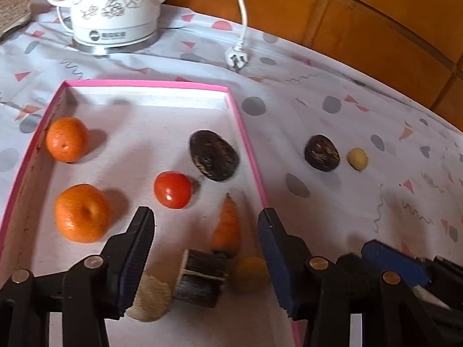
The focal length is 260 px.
Query: If I flick the silver tissue box near column 10, row 12 sideways toward whichever left-or-right border of the image is farthest, does it go right or left?
Result: right
Query: If this photo were placed immediately to the right of another photo, would the silver tissue box near column 10, row 12 be closer to the join than to this photo's outer edge?
Result: yes
